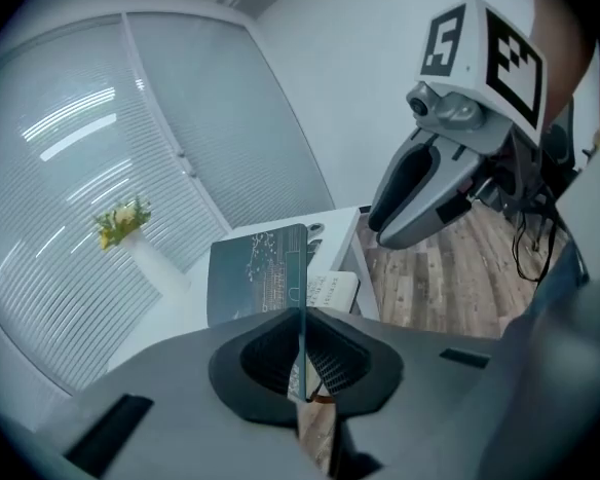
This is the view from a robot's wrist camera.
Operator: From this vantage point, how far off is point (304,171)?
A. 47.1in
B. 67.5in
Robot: A
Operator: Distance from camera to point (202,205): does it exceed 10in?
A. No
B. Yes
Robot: B
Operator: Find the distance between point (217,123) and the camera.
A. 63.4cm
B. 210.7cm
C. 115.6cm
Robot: A
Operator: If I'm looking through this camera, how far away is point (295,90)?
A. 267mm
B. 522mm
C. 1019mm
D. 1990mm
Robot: C
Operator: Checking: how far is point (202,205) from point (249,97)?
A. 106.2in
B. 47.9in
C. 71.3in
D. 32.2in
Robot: D
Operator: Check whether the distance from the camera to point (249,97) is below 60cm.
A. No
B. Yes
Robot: A
